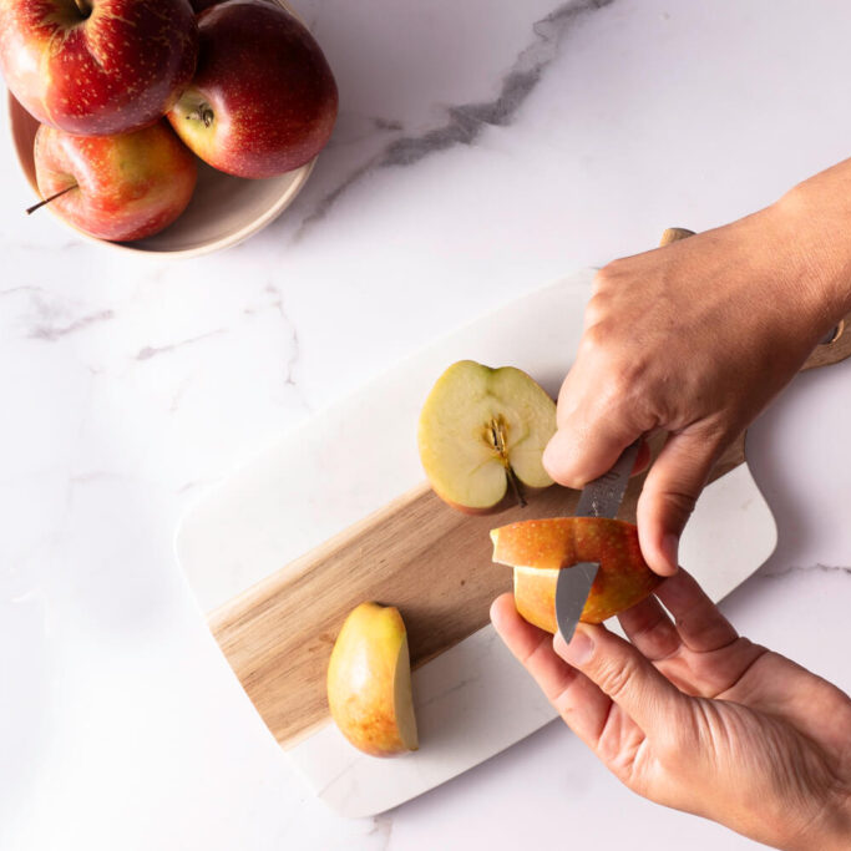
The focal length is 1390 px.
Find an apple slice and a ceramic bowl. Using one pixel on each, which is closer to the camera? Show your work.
Apple slice: at (567, 551), depth ≈ 63.3 cm
Ceramic bowl: at (204, 211), depth ≈ 73.4 cm
Comparison: 63.3 < 73.4
Closer to the camera: apple slice
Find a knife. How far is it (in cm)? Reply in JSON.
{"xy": [598, 507], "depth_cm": 64.5}
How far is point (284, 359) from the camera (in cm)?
76.1
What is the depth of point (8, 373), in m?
0.767
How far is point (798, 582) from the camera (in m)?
0.767
